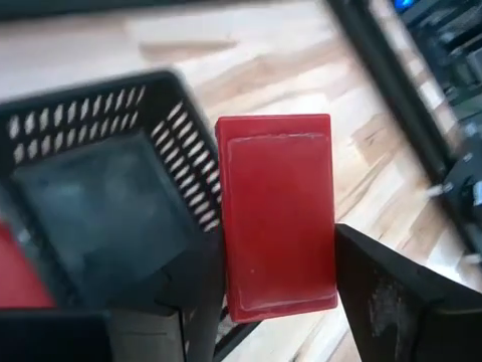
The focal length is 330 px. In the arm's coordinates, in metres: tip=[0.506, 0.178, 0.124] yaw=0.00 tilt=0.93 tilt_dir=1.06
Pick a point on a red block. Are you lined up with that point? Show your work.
Red block: at (274, 217)
Spot straight below the gripper: (282, 241)
Error right in the picture: about -0.012 m
Error up in the picture: about 0.002 m
Picture right, in the arm's axes = (cos(yaw), sin(yaw)) = (cos(0.00), sin(0.00)) = (1.000, 0.000)
Picture up, in the arm's axes = (-sin(yaw), cos(yaw)) = (0.000, 1.000)
Move = error right * picture right + error up * picture up = -0.012 * (1.000, 0.000) + 0.002 * (0.000, 1.000) = (-0.012, 0.002) m
New position = tip + move = (0.506, 0.178) + (-0.012, 0.002) = (0.494, 0.180) m
Length of the move = sqrt((-0.012)^2 + 0.002^2) = 0.012 m
Lined up (within 0.02 m)? 0.012 < 0.02, so yes
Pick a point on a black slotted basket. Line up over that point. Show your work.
Black slotted basket: at (100, 191)
Spot straight below the gripper: (282, 241)
Error right in the picture: about -0.045 m
Error up in the picture: about 0.053 m
Picture right, in the arm's axes = (cos(yaw), sin(yaw)) = (cos(0.00), sin(0.00)) = (1.000, 0.000)
Picture up, in the arm's axes = (-sin(yaw), cos(yaw)) = (0.000, 1.000)
Move = error right * picture right + error up * picture up = -0.045 * (1.000, 0.000) + 0.053 * (0.000, 1.000) = (-0.045, 0.053) m
New position = tip + move = (0.506, 0.178) + (-0.045, 0.053) = (0.461, 0.231) m
Length of the move = sqrt((-0.045)^2 + 0.053^2) = 0.070 m
Lined up already (within 0.02 m)? 0.070 >= 0.02, so no
